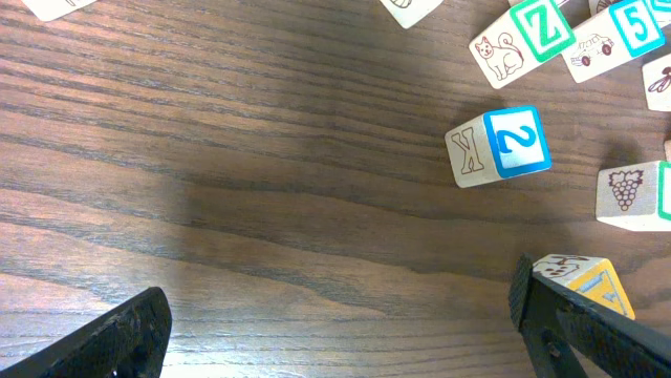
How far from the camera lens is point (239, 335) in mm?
139

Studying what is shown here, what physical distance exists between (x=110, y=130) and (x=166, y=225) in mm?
44

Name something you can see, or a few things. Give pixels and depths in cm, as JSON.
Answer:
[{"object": "yellow-faced wooden cube", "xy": [586, 282], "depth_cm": 14.7}]

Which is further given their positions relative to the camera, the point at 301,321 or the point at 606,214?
the point at 606,214

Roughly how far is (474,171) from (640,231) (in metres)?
0.131

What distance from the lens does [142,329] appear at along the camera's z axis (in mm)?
82

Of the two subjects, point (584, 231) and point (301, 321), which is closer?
point (301, 321)

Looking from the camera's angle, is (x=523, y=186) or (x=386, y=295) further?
(x=523, y=186)

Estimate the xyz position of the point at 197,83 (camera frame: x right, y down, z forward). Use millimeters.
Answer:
(-59, -45, 148)

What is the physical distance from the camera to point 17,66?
0.132m

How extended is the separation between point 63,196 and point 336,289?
11.5cm

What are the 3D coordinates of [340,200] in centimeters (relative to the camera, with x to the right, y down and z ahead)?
(0.4, 0.6, 15.7)

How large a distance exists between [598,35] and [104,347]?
0.811ft

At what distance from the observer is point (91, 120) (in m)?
0.136

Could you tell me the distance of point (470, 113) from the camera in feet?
0.594

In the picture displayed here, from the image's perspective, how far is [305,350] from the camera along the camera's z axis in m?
0.144

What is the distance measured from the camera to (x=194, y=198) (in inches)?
5.57

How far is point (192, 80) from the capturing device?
148 mm
